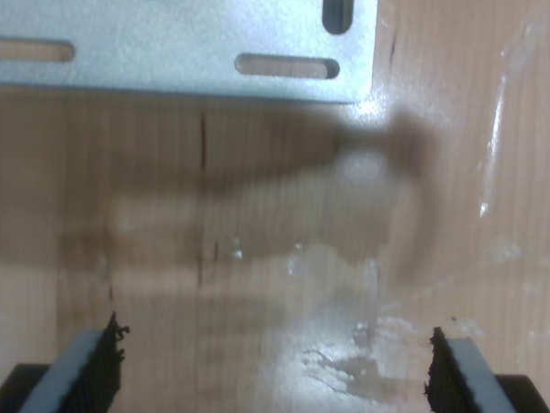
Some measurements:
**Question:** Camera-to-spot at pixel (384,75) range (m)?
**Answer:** 0.167

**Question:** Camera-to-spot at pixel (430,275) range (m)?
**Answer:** 0.180

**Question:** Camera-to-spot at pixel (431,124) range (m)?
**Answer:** 0.171

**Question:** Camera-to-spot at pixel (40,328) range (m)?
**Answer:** 0.172

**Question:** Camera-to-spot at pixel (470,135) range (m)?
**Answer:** 0.173

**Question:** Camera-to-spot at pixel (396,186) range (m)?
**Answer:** 0.174

